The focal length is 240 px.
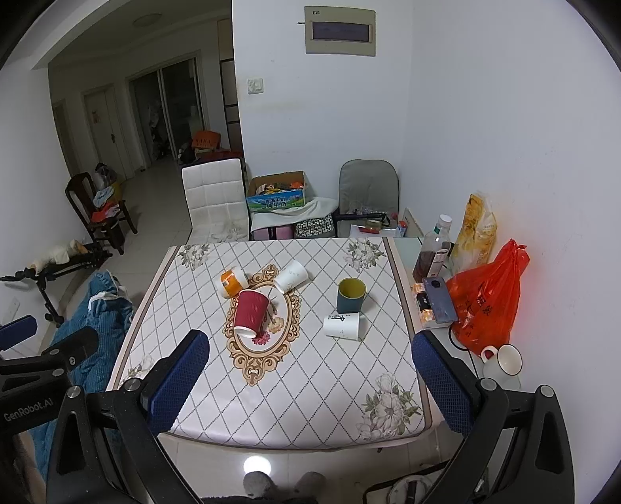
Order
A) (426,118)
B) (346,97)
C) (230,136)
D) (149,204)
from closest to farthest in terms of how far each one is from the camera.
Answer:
1. (426,118)
2. (346,97)
3. (149,204)
4. (230,136)

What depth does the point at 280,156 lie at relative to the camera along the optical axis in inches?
55.80

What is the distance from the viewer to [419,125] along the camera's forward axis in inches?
40.76

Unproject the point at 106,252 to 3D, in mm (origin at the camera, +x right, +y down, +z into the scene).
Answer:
(-2152, -19, 1893)

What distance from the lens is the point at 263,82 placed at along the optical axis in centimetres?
108.5

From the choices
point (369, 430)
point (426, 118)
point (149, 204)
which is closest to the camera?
point (369, 430)

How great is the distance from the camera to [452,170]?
81.6cm

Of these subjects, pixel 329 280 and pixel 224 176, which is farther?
pixel 224 176

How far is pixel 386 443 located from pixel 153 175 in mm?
4681

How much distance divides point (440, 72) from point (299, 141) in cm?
89.3

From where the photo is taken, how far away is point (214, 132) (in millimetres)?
3575

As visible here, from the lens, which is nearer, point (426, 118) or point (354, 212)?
point (426, 118)

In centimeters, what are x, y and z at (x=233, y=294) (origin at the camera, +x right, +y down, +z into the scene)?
(-22.5, 12.2, 67.9)

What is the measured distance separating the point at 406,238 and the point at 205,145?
381.7 cm

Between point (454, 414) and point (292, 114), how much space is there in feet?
4.778

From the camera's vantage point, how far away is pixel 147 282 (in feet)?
5.584

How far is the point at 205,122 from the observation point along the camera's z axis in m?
3.502

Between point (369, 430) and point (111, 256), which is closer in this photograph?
point (369, 430)

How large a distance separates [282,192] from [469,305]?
3.573 ft

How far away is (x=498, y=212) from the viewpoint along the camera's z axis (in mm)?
555

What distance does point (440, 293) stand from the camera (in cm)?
60.3

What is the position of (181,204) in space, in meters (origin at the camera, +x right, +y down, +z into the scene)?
(-1.572, -0.591, 2.634)

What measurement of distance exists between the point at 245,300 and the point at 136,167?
484.9 centimetres
